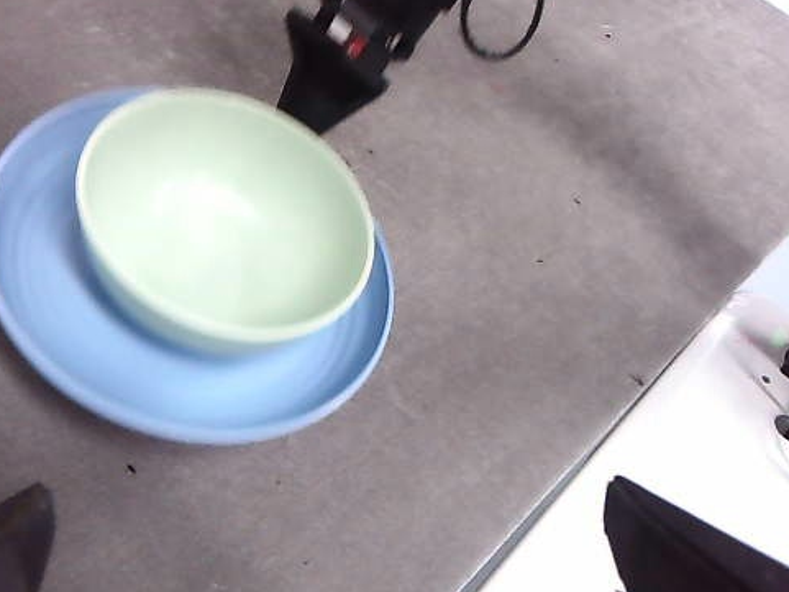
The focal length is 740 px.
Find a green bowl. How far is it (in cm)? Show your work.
Location: (227, 223)
Opposite edges: (81, 220), (371, 220)
Apparent size = 371 - 81 = 290 px
Actual size: about 14.9 cm
Distance = focal length * actual size / apparent size = 740 * 14.9 / 290 = 38.0 cm
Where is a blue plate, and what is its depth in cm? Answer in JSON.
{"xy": [153, 387], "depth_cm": 36.8}
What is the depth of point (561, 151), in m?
0.61
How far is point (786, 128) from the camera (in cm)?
71.9
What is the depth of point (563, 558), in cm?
40.2
